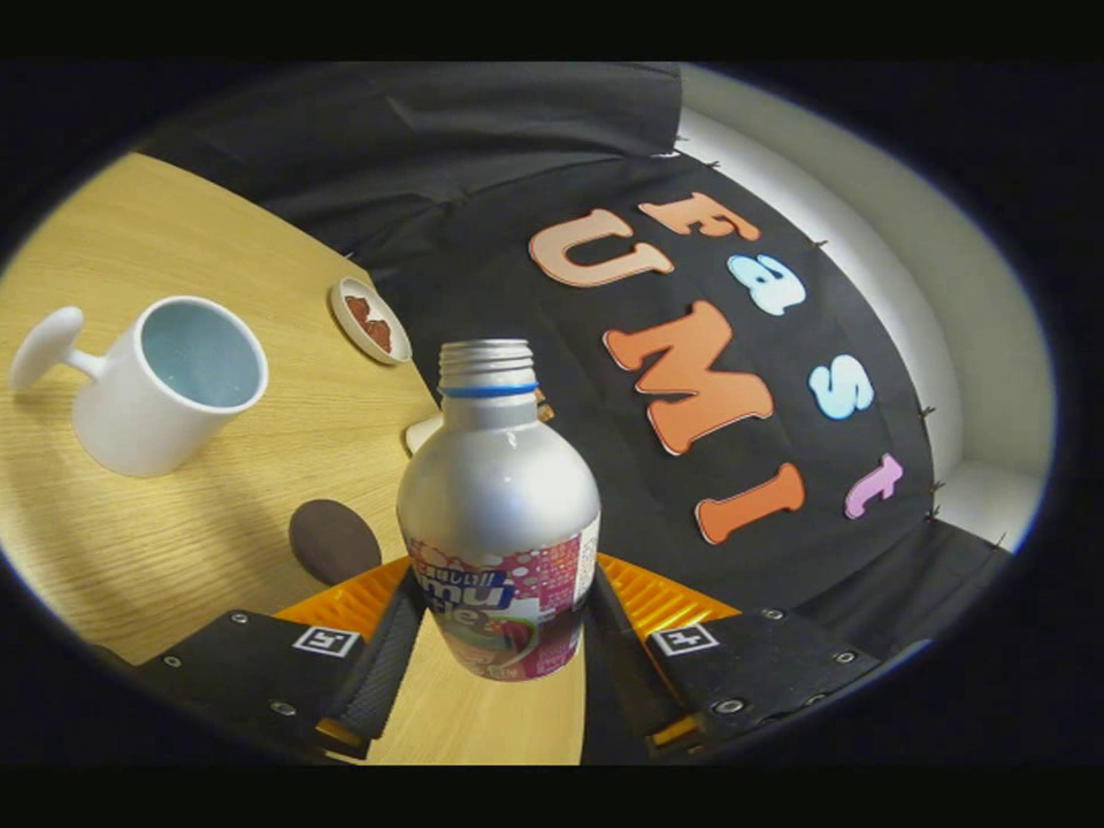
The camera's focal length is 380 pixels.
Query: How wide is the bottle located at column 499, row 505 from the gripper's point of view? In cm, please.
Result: 6.2 cm
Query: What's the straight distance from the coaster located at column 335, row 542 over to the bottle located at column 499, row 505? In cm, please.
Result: 23.1 cm
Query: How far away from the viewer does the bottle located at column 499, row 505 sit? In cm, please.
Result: 9.8 cm
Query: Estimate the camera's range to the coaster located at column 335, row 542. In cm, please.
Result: 27.0 cm
